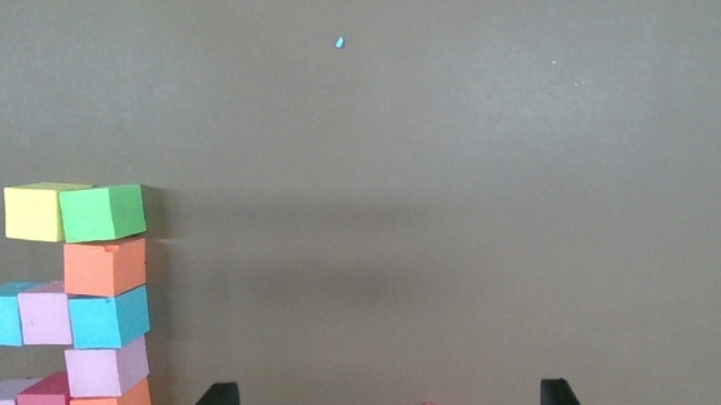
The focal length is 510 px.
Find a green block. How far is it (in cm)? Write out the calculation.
Location: (107, 213)
Opposite edges: (99, 187), (106, 239)
Apparent span = √((106 - 99)² + (239 - 187)²) = 52 px
Real span ≈ 6.0 cm
Depth = focal length × real span / apparent span = 510 × 6.0 / 52 = 58.8 cm
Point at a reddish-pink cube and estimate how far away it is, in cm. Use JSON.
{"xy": [45, 403], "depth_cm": 61.1}
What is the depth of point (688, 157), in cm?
59.0
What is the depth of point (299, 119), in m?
0.611
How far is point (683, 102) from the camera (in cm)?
58.3
